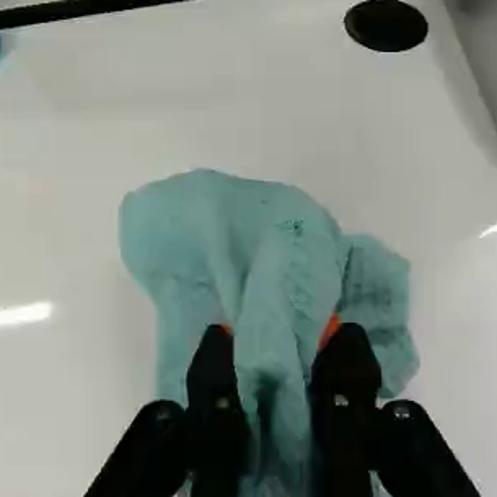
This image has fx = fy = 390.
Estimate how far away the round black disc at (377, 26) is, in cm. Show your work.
Actual size ~ 8.9 cm
Edges: (344, 26), (427, 26)
Apparent size = 427 - 344 = 83 px
Distance from the camera = focal length * actual size / apparent size = 390 * 8.9 / 83 = 41.8 cm
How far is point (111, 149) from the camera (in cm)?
34.5
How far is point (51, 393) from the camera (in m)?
0.252
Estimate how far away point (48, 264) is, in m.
0.295
